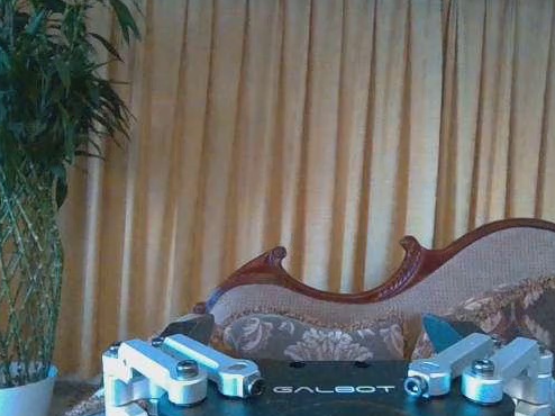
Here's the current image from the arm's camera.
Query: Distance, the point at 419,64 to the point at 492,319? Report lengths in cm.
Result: 145cm.
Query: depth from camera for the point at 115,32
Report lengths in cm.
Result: 245cm.
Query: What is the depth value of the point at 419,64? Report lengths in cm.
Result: 239cm.
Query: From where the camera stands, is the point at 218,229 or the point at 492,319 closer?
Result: The point at 492,319.
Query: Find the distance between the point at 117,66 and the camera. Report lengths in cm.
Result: 246cm.
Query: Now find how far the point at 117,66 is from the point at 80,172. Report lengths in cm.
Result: 61cm.
